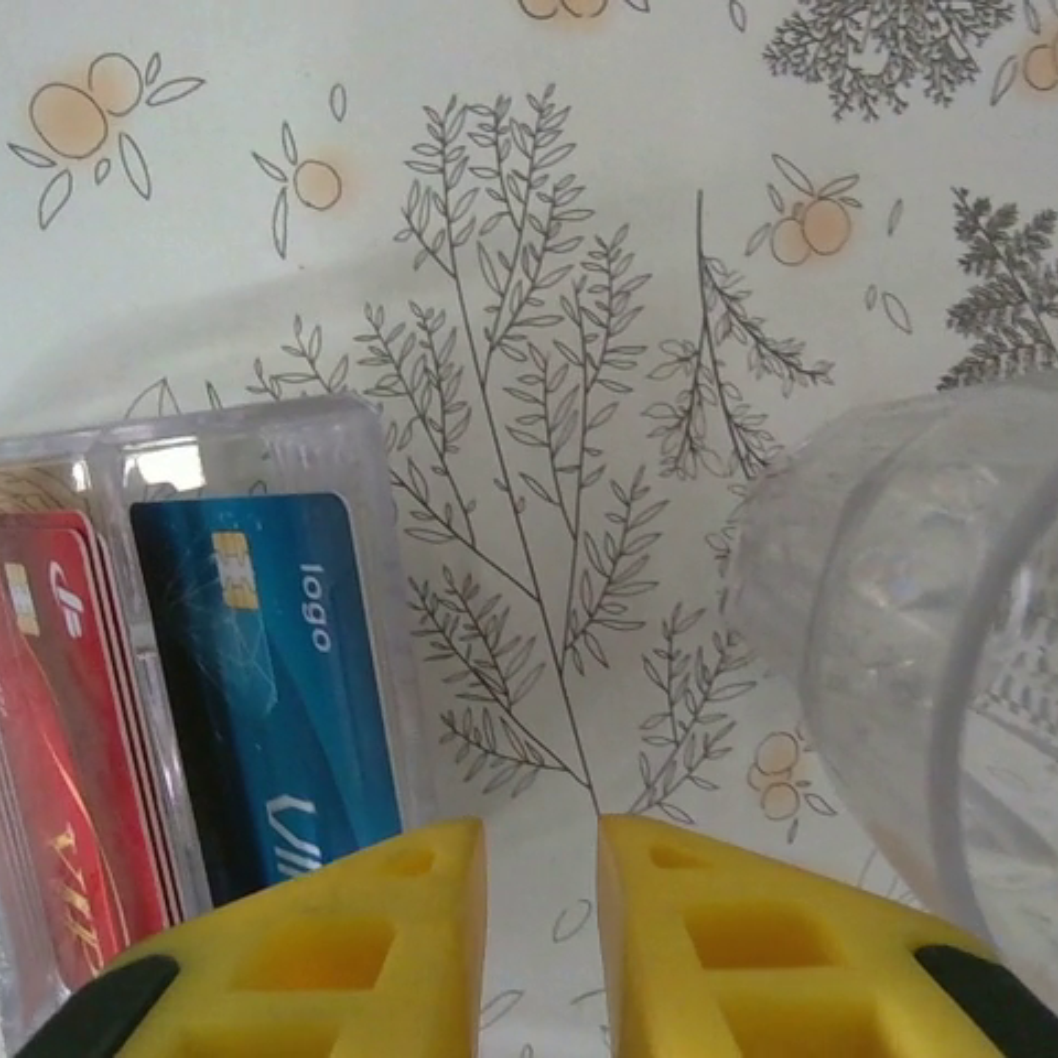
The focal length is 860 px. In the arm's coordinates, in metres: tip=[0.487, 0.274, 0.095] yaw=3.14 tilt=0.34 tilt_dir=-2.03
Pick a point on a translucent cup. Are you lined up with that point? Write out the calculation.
Translucent cup: pixel (1012, 640)
Spot straight below the gripper: (478, 664)
Offset right in the image ≈ 0.109 m
Offset up in the image ≈ 0.000 m
Image right, in the arm's axes = (cos(yaw), sin(yaw)) = (cos(3.14), sin(3.14)) = (-1.000, 0.002)
Image up, in the arm's axes = (-sin(yaw), cos(yaw)) = (-0.002, -1.000)
Move = offset right × image right + offset up × image up = 0.109 × (-1.000, 0.002) + 0.000 × (-0.002, -1.000) = (-0.109, 0.000) m
New position = tip + move = (0.487, 0.274) + (-0.109, 0.000) = (0.378, 0.274) m
Length of the move = √((-0.109)² + 0.000²) = 0.109 m
Lined up (within 0.02 m)? 0.109 ≥ 0.02, so no
